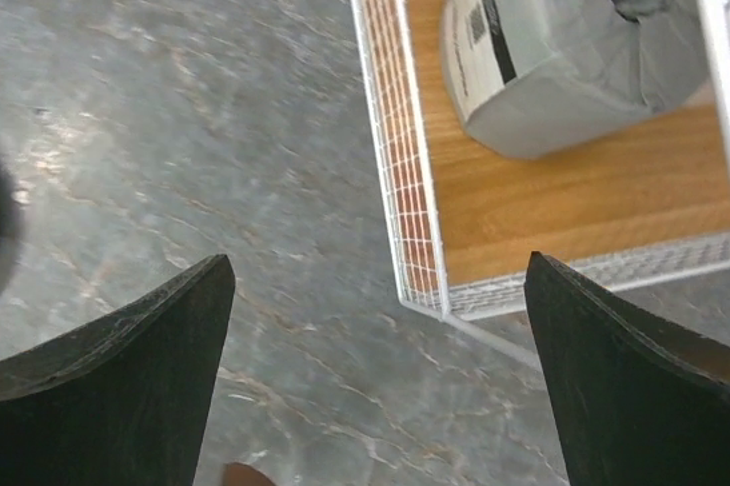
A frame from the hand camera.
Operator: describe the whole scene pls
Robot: Two dark gripper fingers reach in from the bottom corners over a grey marbled surface. At the upper right is a white wire-mesh container with a brown base, holding a grey wrapped package with a label and a black stripe.
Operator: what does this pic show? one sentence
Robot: A gripper's-eye view of a grey wrapped package in a white wire-frame container on a grey marbled surface.
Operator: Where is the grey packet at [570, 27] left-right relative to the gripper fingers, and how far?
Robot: Right 7.3 centimetres
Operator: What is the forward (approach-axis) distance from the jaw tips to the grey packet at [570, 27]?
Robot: Roughly 10.7 centimetres
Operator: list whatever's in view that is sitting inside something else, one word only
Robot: Package
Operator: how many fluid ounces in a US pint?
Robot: There are 16 US fluid ounces in a US pint.
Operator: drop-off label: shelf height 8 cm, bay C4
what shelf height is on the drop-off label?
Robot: The shelf height on the label is 8 cm.
